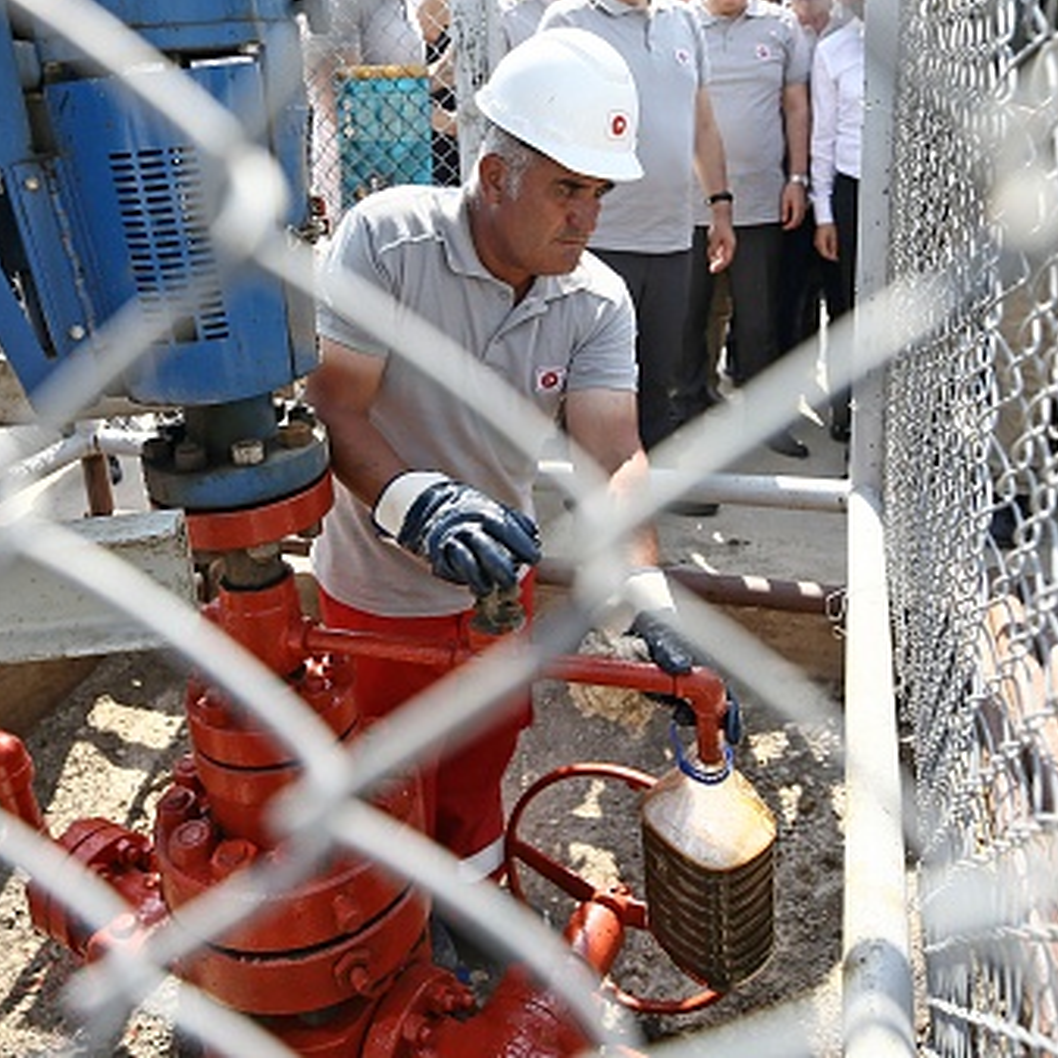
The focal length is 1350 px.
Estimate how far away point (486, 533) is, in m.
1.652
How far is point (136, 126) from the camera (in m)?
1.340
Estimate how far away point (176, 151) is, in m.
1.349
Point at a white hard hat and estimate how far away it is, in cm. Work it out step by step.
Position in the image: (568, 101)
Endpoints: (505, 57), (640, 161)
Apparent size = sqrt((640 - 505)^2 + (161 - 57)^2) = 170 px
True size ≈ 24.6 cm
Depth = focal length * true size / apparent size = 1350 * 24.6 / 170 = 195.4 cm
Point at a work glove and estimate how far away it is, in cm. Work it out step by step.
Position in the image: (458, 530)
Endpoints: (380, 496), (536, 561)
Apparent size = sqrt((536 - 380)^2 + (561 - 496)^2) = 169 px
True size ≈ 20.9 cm
Depth = focal length * true size / apparent size = 1350 * 20.9 / 169 = 167.0 cm
